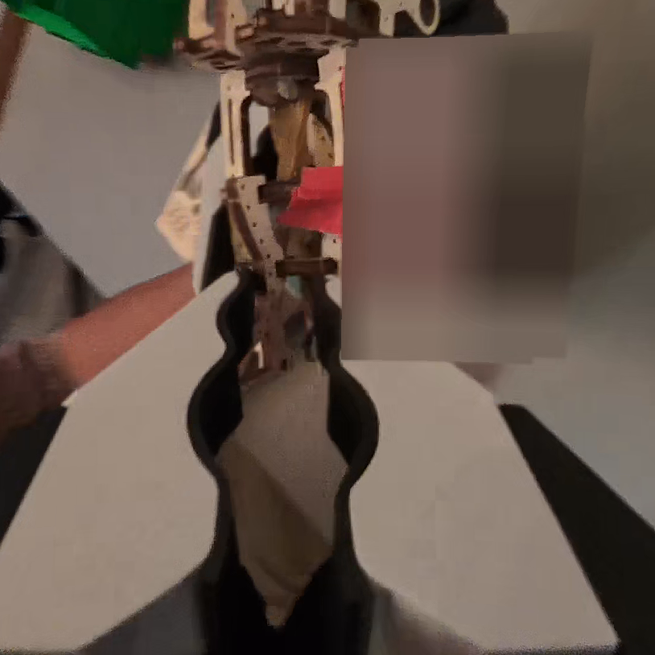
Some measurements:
Depth-wise, which is further back, point <568, 475> or point <311, 275>?
[A] point <568, 475>
[B] point <311, 275>
B
Depth estimate for the model located at <284, 76>, please.
[A] 7.3 centimeters
[B] 29.5 centimeters
[C] 3.6 centimeters
[D] 14.7 centimeters
D
Less than 130 centimeters from the camera: is that where point <59, 202> is?
[A] No
[B] Yes
B
which of point <635, 72> and point <163, 29> does the camera see from farther away
[A] point <635, 72>
[B] point <163, 29>
B
For this image, is the camera closer to point <405, 12> or not, when compared with point <109, 339>?
[A] Yes
[B] No
A
The model located at <284, 76> is how far from point <163, 29>?
[A] 44.7 centimeters
[B] 28.1 centimeters
A
